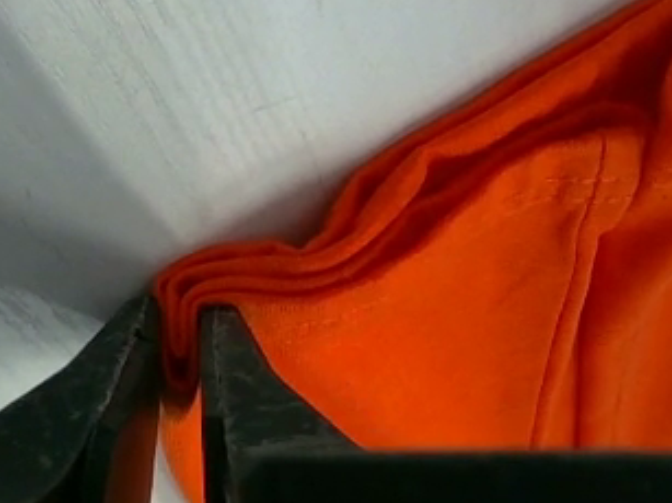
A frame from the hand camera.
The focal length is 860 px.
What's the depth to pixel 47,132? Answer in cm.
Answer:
About 11.2 cm.
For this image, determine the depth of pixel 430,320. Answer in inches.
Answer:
About 7.2 in.
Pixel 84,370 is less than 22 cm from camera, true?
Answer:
Yes.
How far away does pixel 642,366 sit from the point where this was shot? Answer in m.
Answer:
About 0.262 m.
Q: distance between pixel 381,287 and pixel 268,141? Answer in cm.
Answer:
About 4.0 cm.
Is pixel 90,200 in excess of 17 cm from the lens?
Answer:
No.
